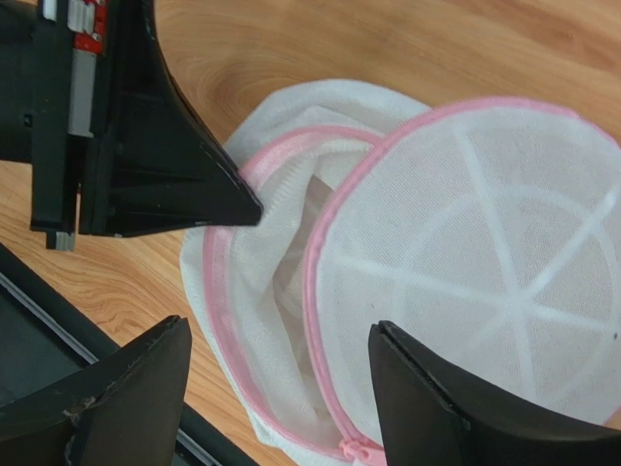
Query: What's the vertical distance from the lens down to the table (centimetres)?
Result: 25.8
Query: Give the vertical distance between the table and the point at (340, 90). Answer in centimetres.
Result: 3.5
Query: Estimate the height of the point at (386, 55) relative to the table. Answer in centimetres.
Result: 0.0
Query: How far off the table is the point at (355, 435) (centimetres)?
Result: 5.4
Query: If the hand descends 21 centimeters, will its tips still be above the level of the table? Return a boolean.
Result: False
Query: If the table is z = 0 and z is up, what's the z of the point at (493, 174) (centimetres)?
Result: 5.2
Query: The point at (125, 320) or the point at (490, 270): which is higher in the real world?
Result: point at (490, 270)
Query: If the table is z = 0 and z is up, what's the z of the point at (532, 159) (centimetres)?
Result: 4.7
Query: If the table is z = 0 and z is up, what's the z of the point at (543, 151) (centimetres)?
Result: 4.6
